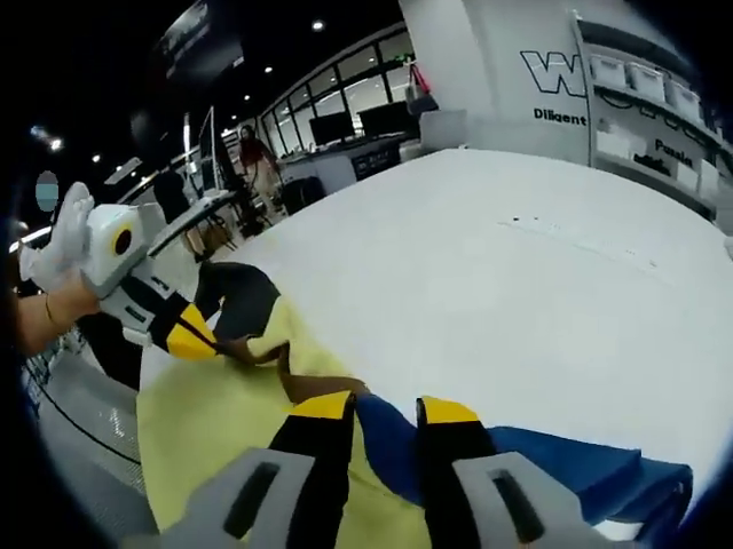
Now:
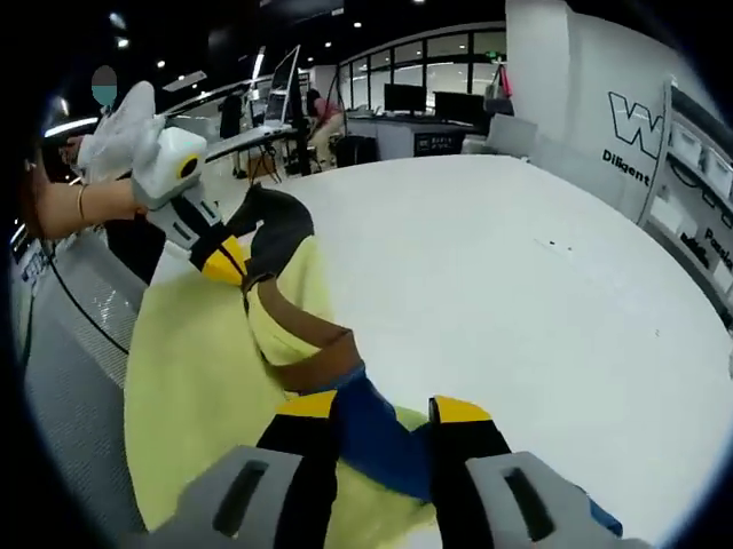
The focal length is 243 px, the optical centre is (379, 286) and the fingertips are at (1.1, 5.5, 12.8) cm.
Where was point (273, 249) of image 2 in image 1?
[245, 323]
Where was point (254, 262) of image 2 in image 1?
[230, 341]
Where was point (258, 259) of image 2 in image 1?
[232, 337]
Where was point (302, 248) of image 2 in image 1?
[277, 313]
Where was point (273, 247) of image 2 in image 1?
[244, 321]
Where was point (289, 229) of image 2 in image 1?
[255, 297]
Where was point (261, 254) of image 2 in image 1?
[234, 331]
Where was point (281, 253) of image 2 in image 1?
[255, 324]
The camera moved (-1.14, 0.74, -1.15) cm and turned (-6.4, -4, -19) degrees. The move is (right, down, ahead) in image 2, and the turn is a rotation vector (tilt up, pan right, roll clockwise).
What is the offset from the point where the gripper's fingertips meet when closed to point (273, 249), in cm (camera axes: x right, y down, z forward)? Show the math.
In image 1: (245, 323)
Lens distortion: too large to triangulate
Estimated depth ≈ 26.4 cm
Right of the camera ≈ -12.5 cm
Down from the camera ≈ -4.3 cm
Offset = (right, down, depth) − fingertips = (-12.5, -4.3, 26.4) − (1.1, 5.5, 12.8) = (-13.6, -9.8, 13.6) cm
Between the fingers? no
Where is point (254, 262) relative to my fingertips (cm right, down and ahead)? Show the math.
In image 1: (230, 341)
Lens distortion: too large to triangulate
Estimated depth ≈ 24.9 cm
Right of the camera ≈ -14.2 cm
Down from the camera ≈ -2.7 cm
Offset = (right, down, depth) − fingertips = (-14.2, -2.7, 24.9) − (1.1, 5.5, 12.8) = (-15.3, -8.2, 12.1) cm
Between the fingers? no
